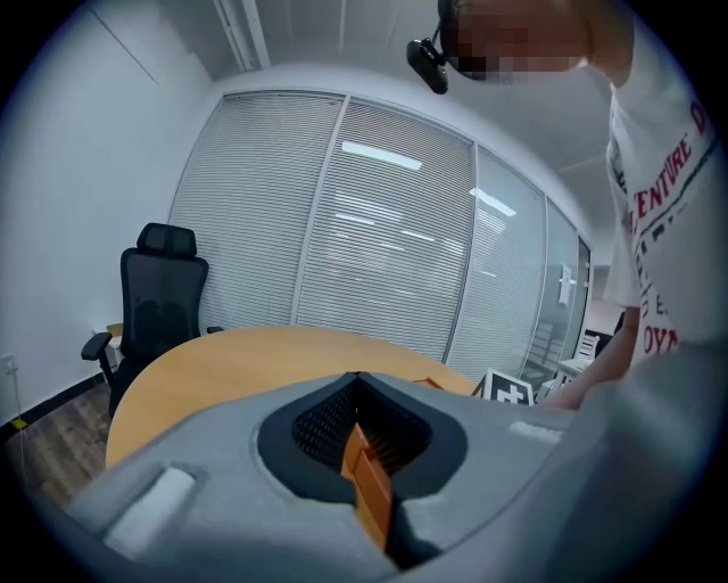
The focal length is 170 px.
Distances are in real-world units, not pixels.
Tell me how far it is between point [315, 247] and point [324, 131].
Looks like 0.817 m.

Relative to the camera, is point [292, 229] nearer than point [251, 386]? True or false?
False

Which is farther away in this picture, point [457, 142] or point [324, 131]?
Point [457, 142] is more distant.

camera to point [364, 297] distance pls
Close to 1.019 m.

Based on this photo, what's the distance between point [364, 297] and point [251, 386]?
roughly 0.763 m

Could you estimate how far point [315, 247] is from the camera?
Around 0.950 m.

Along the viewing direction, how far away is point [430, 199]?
1.028 m, roughly.

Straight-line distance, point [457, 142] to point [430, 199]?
They're about 0.660 m apart.

